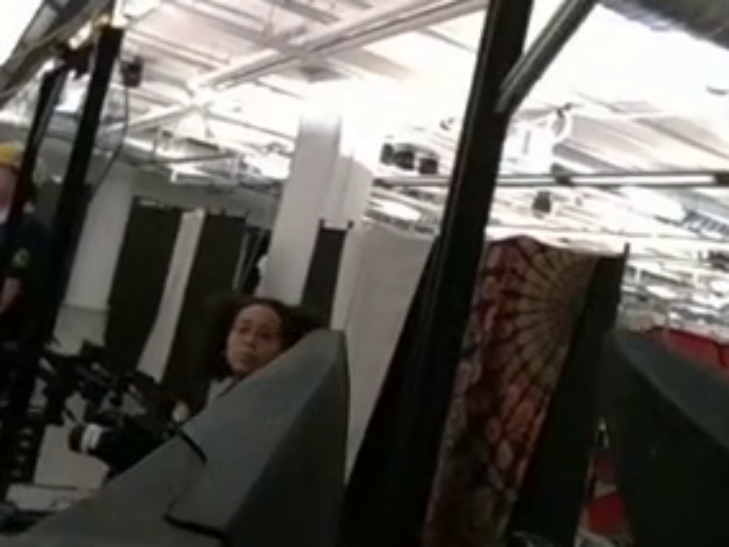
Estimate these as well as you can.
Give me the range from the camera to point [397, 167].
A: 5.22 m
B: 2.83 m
A: 5.22 m
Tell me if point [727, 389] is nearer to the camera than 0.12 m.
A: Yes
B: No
A: Yes
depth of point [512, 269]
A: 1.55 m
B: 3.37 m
B: 3.37 m
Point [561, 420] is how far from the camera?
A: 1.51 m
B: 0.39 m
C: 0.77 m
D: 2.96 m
D: 2.96 m
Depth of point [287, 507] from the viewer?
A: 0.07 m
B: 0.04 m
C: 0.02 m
A: 0.07 m
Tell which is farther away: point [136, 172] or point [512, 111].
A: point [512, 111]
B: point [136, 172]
B: point [136, 172]
